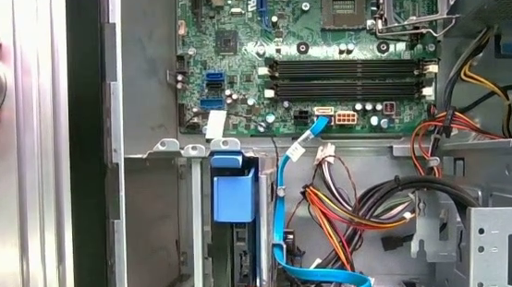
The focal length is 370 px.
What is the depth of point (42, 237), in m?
0.381
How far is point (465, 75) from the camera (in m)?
0.311
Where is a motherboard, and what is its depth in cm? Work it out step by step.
Location: (297, 33)
Edges: (178, 38), (437, 40)
Span in the image = √((437 - 178)² + (40 - 38)²) = 259 px
Real span ≈ 24.4 cm
Depth = focal length · real span / span in the image = 370 · 24.4 / 259 = 34.9 cm
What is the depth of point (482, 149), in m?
0.253
